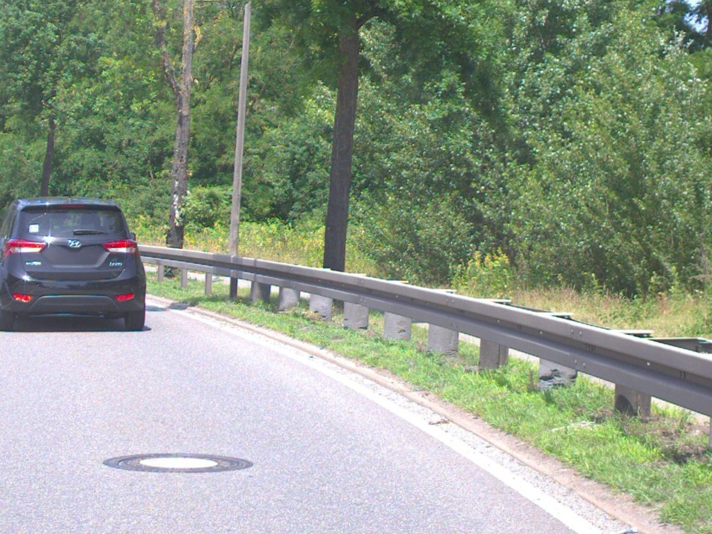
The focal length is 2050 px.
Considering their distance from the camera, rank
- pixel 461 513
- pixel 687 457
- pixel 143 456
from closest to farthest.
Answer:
pixel 461 513, pixel 687 457, pixel 143 456

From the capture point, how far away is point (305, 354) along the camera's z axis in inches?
796

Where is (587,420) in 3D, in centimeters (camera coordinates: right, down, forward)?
(147, 97, 1316)

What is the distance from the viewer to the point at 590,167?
34.1 metres

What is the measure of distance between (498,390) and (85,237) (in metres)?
9.00

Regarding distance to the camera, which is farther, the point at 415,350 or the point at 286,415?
the point at 415,350

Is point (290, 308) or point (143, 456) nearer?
point (143, 456)

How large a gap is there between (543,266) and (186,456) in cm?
2337

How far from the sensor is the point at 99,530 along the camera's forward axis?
30.8 feet

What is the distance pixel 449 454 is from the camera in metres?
12.4

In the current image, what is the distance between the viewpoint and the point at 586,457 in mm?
11365

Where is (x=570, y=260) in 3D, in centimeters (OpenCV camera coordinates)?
(359, -11, 3448)

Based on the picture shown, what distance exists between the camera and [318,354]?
20168 millimetres

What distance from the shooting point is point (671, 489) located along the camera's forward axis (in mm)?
10177

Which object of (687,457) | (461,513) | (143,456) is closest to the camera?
(461,513)

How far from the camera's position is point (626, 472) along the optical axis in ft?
35.1

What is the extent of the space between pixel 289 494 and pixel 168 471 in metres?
1.12

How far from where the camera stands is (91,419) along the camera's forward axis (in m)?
14.1

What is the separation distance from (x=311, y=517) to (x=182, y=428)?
12.7 feet

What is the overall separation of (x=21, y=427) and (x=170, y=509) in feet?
12.3

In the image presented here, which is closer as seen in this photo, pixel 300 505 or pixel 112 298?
pixel 300 505

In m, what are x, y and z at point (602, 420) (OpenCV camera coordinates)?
(1.55, 0.96, 12.99)

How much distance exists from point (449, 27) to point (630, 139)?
7843 millimetres
